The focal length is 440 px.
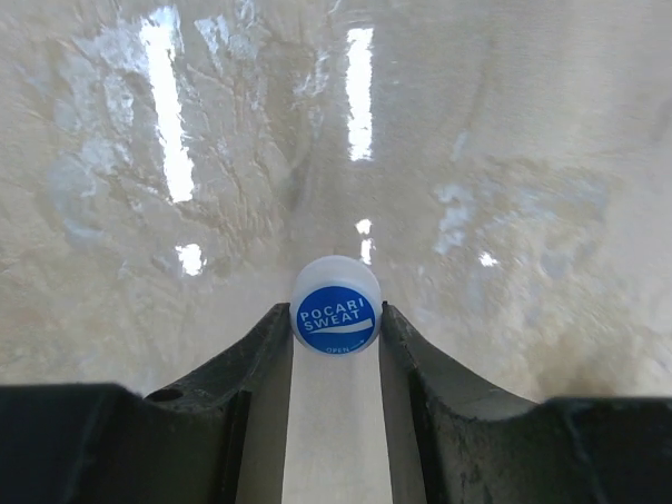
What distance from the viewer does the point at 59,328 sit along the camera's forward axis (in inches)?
7.08

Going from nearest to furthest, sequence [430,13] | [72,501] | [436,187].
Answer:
[72,501], [430,13], [436,187]

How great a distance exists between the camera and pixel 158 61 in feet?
0.488

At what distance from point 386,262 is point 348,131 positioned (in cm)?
5.5

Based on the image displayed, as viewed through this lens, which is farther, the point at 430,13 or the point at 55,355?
the point at 55,355

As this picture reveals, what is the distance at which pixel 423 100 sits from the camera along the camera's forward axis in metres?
0.162

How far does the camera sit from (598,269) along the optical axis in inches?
7.73

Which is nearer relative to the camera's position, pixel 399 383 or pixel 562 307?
pixel 399 383

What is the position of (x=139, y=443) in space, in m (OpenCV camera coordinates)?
(-0.020, 0.020, 0.044)

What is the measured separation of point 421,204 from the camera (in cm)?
17.7

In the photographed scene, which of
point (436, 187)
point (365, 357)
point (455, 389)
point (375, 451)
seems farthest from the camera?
point (375, 451)

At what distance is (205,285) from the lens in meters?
0.180

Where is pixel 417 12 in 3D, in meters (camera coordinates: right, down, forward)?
(0.028, -0.083, 0.151)

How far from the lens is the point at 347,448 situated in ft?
0.719

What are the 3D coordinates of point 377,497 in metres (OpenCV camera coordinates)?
(0.023, 0.134, 0.234)

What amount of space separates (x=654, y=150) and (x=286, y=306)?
163 mm

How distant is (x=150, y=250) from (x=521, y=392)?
18.7cm

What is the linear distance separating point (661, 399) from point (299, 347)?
0.170 m

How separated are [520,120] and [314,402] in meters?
0.152

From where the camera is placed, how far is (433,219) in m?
0.179

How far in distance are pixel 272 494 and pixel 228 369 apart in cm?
3.6

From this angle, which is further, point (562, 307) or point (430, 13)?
point (562, 307)

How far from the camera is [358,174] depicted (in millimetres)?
169
